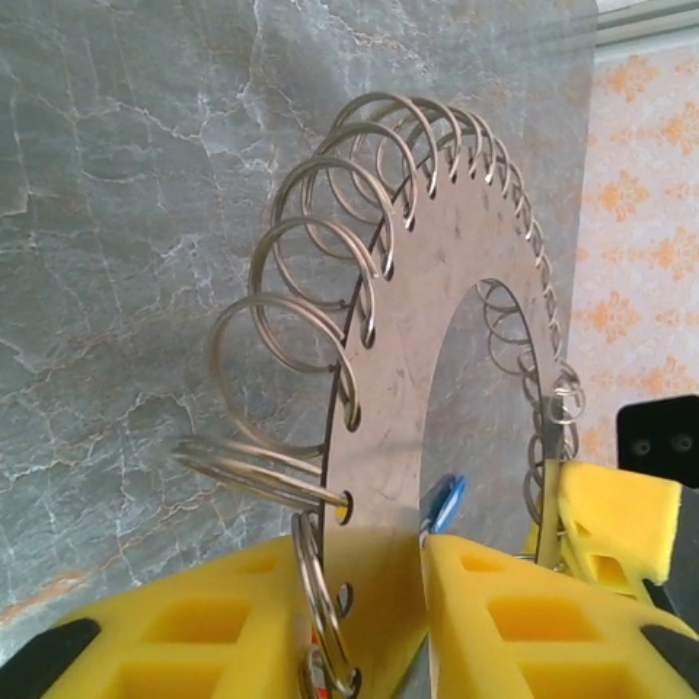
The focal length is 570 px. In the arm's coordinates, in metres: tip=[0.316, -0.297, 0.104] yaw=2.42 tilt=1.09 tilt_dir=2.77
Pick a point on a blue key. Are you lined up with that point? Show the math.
Blue key: pixel (447, 506)
Spot straight below the gripper: (46, 473)
Offset right in the picture ~ 0.229 m
Offset up in the picture ~ -0.092 m
Picture right, in the arm's axes = (cos(yaw), sin(yaw)) = (cos(2.42), sin(2.42)) = (-0.751, 0.661)
Picture up, in the arm's axes = (-sin(yaw), cos(yaw)) = (-0.661, -0.751)
Move = offset right * picture right + offset up * picture up = 0.229 * (-0.751, 0.661) + (-0.092) * (-0.661, -0.751) = (-0.111, 0.220) m
Target = tip + move = (0.316, -0.297) + (-0.111, 0.220) = (0.205, -0.077) m
Length of the move = sqrt((-0.111)**2 + 0.220**2) = 0.246 m
Lined up (within 0.02 m)? 0.246 >= 0.02, so no
